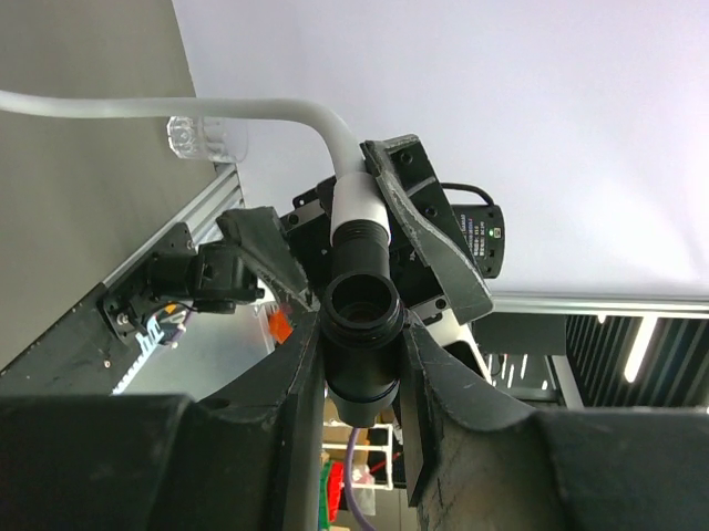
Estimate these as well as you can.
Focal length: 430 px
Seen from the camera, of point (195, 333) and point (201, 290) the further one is point (195, 333).
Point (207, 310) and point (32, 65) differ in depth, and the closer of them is point (32, 65).
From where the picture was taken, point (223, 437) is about 43 mm away.
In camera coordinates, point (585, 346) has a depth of 4191 mm.
